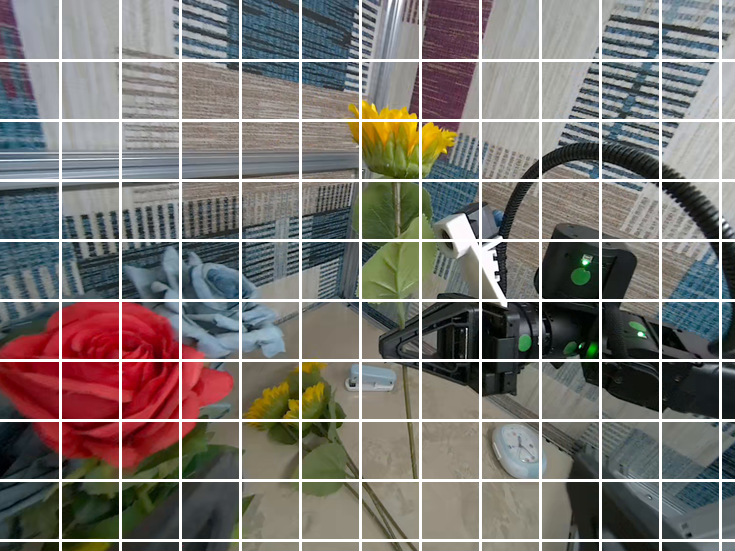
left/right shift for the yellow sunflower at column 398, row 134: 1.1 cm to the left
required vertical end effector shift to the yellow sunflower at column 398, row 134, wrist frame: 7.3 cm up
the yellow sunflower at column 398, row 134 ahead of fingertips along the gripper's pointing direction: 17.5 cm
